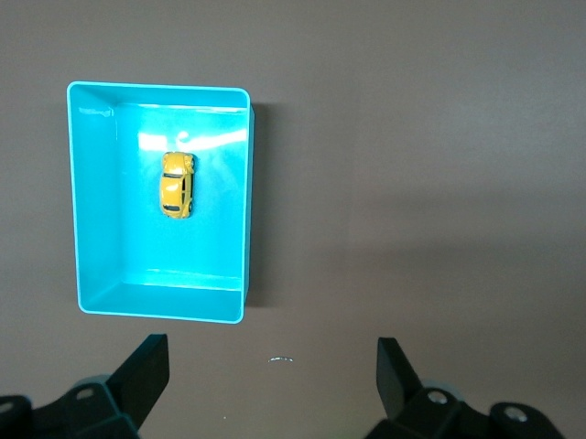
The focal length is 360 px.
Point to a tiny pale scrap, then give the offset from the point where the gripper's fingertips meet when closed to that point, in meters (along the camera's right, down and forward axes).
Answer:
(282, 358), offset (-0.013, 0.176, 0.457)

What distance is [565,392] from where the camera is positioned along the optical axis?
61.6cm

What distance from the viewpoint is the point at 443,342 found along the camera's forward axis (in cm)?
60.7

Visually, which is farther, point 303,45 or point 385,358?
point 303,45

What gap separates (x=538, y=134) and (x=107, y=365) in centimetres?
82.2

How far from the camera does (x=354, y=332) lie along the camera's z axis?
1.998ft

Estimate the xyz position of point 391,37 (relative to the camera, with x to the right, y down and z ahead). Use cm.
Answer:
(14.3, -28.0, 52.8)

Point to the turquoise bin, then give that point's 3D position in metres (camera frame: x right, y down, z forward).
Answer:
(92, 197), at (-0.296, -0.038, 0.514)

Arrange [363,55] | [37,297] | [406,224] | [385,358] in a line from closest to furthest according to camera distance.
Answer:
[385,358]
[363,55]
[406,224]
[37,297]

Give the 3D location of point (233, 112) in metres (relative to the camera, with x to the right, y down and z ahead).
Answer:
(-0.097, -0.174, 0.554)

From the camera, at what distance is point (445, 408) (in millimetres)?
99

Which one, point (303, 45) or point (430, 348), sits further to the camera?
point (430, 348)

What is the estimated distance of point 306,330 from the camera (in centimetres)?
61.1

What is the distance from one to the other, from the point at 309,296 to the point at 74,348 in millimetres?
433

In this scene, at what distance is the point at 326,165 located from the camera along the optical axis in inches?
22.18

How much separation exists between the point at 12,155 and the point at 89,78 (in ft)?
0.602

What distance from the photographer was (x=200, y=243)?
1.941 feet

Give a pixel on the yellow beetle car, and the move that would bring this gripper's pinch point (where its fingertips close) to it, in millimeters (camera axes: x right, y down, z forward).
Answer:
[178,186], offset (-167, -119, 370)

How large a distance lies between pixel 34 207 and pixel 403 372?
67.3 centimetres

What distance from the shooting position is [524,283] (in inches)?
23.04
